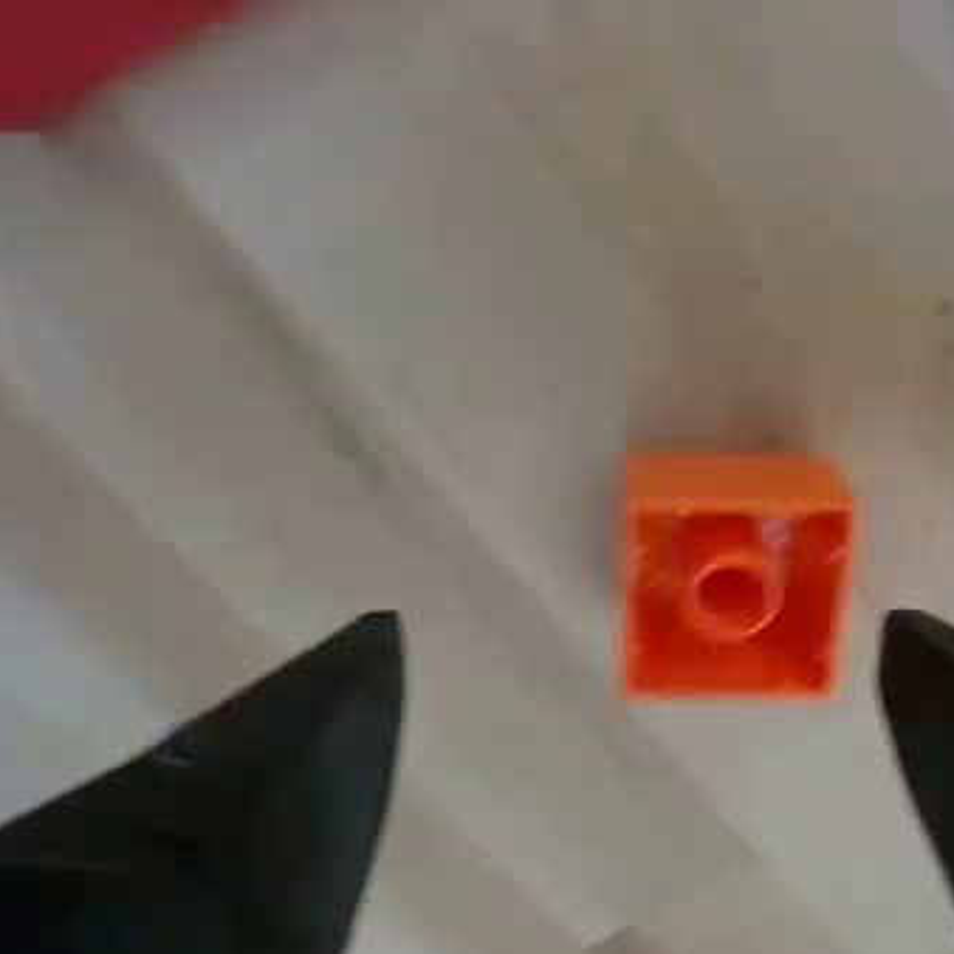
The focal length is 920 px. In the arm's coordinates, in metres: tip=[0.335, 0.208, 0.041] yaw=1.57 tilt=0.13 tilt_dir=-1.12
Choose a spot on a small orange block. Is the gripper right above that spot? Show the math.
Small orange block: at (732, 574)
Spot straight below the gripper: (673, 557)
Error right in the picture: about 0.009 m
Error up in the picture: about -0.004 m
Picture right, in the arm's axes = (cos(yaw), sin(yaw)) = (cos(1.57), sin(1.57)) = (0.001, 1.000)
Picture up, in the arm's axes = (-sin(yaw), cos(yaw)) = (-1.000, 0.001)
Move = error right * picture right + error up * picture up = 0.009 * (0.001, 1.000) + (-0.004) * (-1.000, 0.001) = (0.004, 0.009) m
New position = tip + move = (0.335, 0.208) + (0.004, 0.009) = (0.339, 0.217) m
Distance to move = sqrt(0.004^2 + 0.009^2) = 0.010 m
Lined up (within 0.02 m)? 0.010 < 0.02, so yes
